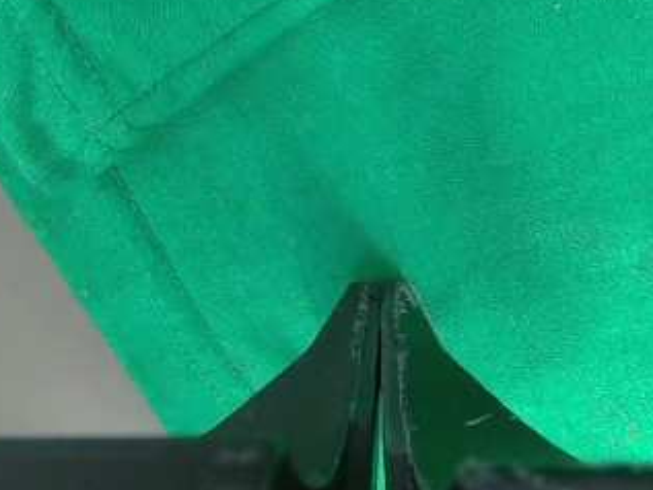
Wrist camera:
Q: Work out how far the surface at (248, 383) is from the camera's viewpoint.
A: approximately 0.163 m
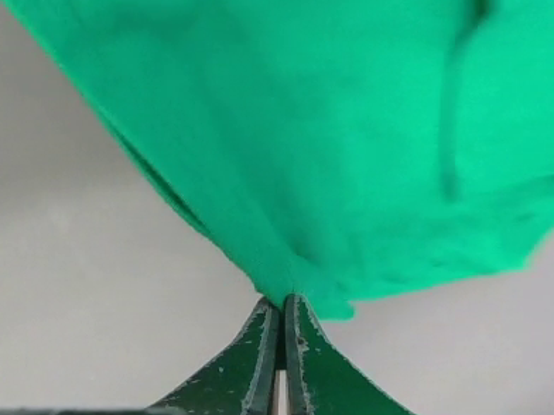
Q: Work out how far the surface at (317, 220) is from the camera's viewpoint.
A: approximately 0.280 m
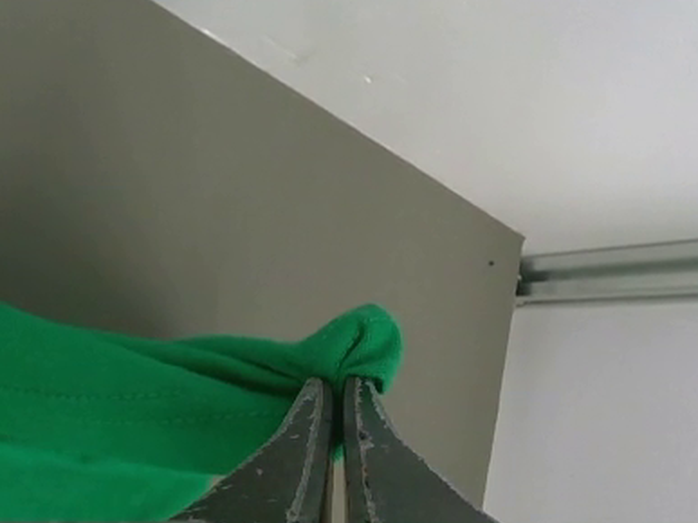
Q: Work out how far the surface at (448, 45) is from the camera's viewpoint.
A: approximately 0.293 m
